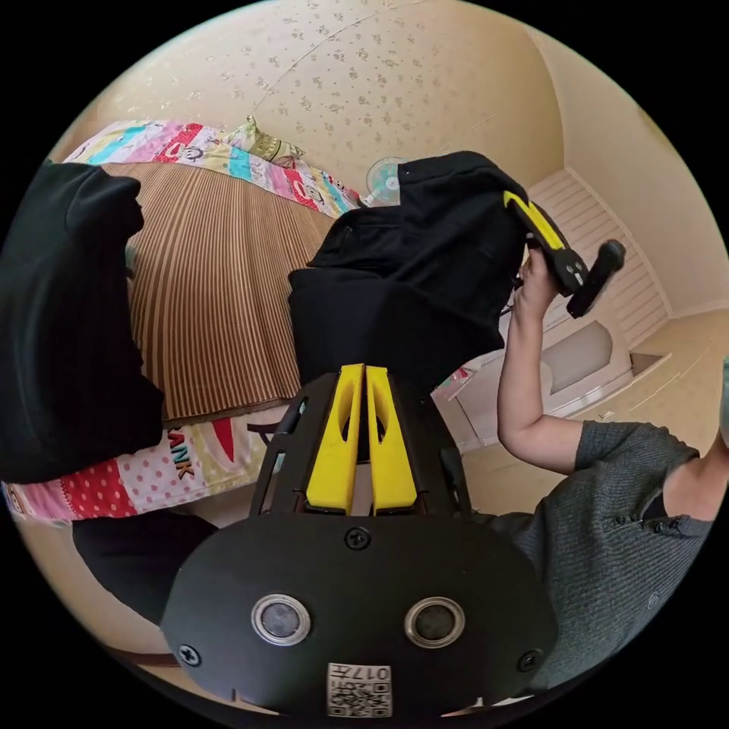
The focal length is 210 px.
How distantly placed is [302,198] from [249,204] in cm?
45.2

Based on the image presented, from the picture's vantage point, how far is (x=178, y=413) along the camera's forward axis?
255 mm

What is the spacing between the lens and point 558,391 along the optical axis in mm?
2032

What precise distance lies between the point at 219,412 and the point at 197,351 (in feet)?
0.397

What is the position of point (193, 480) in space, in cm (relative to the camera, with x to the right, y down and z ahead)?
(-27.6, 17.1, 24.6)

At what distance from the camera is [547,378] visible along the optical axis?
2109 mm

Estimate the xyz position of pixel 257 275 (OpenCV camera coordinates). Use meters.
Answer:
(-0.291, -0.259, 0.493)

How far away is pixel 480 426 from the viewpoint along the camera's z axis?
285.7 centimetres

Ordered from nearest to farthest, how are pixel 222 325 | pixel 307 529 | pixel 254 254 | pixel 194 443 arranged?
pixel 307 529, pixel 194 443, pixel 222 325, pixel 254 254

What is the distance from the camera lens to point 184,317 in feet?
1.031

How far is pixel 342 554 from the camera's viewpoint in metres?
0.043

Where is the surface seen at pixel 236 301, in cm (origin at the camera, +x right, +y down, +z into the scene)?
(-29.6, -16.0, 41.9)

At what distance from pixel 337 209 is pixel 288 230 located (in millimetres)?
679

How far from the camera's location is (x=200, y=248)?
1.263 ft

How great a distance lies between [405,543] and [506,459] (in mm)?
2065

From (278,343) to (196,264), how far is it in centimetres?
28.7

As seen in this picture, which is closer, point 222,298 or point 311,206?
point 222,298

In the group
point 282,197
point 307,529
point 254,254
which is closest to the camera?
point 307,529

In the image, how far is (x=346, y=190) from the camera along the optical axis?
4.847ft

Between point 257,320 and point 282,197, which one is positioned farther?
point 282,197

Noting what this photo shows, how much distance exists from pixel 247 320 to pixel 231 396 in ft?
0.580

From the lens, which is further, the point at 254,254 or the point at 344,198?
the point at 344,198

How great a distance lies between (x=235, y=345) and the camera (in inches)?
15.01
